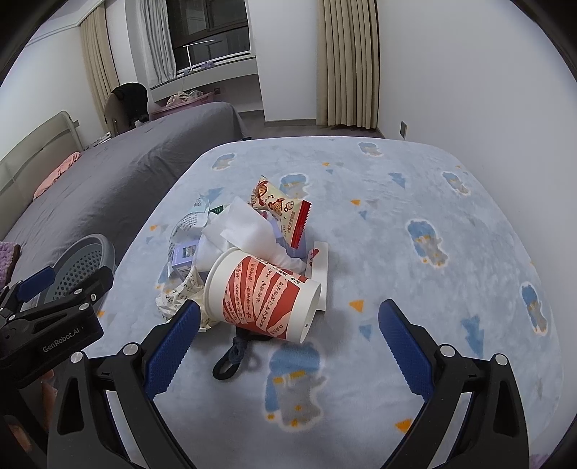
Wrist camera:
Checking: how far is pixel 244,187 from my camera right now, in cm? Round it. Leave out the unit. 39
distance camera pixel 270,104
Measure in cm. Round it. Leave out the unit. 180
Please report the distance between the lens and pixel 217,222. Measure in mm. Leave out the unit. 214
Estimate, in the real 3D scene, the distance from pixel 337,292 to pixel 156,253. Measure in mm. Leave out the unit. 263
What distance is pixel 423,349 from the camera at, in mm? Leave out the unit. 67
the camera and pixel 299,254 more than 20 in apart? No
